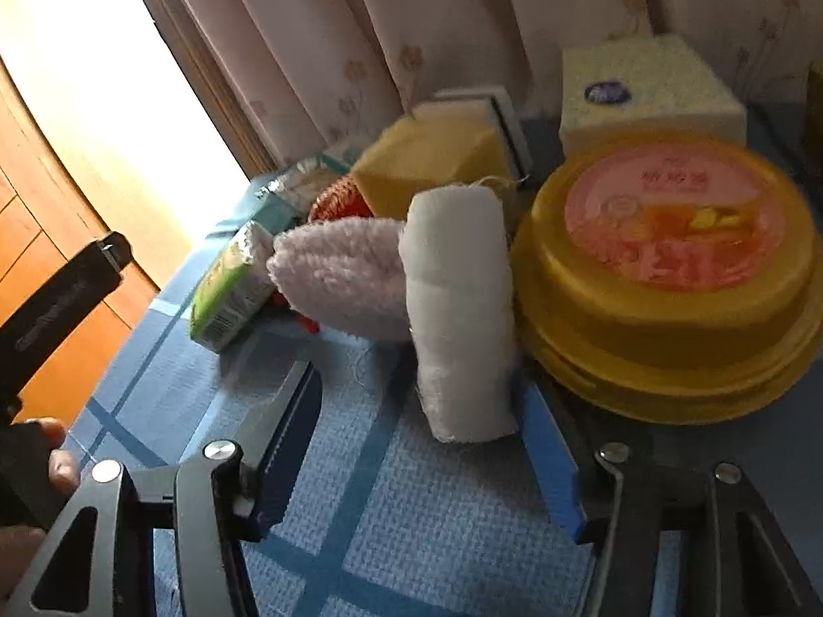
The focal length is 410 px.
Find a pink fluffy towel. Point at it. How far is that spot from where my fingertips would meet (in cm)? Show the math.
Where the fingertips would meet: at (417, 377), depth ≈ 12.9 cm
Pink fluffy towel: at (343, 272), depth ≈ 14.6 cm
Forward = object depth − fingertip depth = 14.6 − 12.9 = 1.7 cm
Right of the fingertips ≈ -2.7 cm
Down from the fingertips ≈ -3.4 cm
Straight-line distance = √(forward² + right² + down²) = √(1.7² + (-2.7)² + (-3.4)²) = 4.7 cm
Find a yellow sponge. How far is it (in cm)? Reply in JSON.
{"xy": [430, 165], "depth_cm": 15.8}
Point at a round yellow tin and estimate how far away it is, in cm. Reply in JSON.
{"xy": [670, 259], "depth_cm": 9.4}
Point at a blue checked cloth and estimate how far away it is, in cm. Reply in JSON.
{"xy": [410, 539], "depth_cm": 11.5}
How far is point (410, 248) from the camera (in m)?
0.124
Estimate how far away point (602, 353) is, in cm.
9.9
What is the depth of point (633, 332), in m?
0.092
